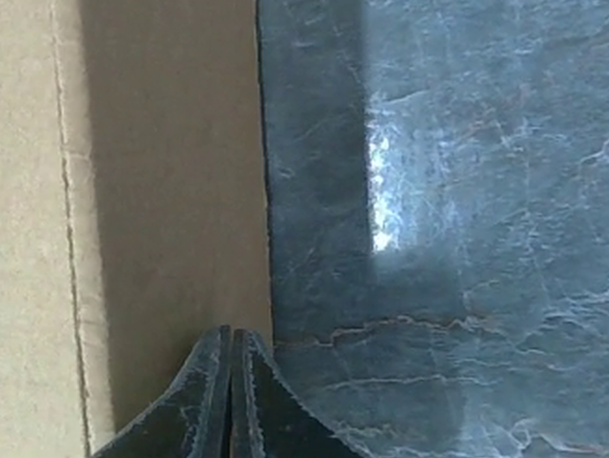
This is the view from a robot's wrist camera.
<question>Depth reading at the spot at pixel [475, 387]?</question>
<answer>16.1 cm</answer>
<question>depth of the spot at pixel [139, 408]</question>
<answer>12.9 cm</answer>
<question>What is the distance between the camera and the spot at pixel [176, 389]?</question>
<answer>10.7 cm</answer>
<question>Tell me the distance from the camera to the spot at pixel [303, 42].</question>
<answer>16.6 cm</answer>
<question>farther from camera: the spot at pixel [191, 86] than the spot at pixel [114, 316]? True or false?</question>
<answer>True</answer>
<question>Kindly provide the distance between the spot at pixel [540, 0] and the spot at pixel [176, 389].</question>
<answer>10.0 cm</answer>
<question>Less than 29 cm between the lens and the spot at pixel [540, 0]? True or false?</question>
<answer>True</answer>
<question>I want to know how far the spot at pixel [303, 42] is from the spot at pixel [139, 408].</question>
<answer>8.8 cm</answer>
